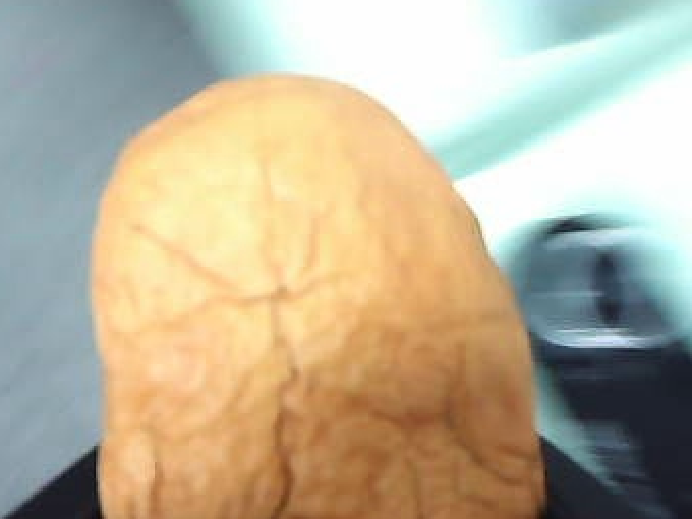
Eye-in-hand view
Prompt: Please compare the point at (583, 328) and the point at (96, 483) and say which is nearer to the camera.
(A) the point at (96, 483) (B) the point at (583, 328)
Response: A

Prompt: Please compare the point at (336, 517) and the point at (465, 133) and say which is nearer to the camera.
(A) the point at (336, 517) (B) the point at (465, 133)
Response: A

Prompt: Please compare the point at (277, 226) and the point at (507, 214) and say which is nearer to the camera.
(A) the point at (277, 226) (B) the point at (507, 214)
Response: A

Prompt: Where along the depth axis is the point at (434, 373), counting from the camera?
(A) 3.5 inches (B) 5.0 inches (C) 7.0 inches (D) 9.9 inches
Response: A

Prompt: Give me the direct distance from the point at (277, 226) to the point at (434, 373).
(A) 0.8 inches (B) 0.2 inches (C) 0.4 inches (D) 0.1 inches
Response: A

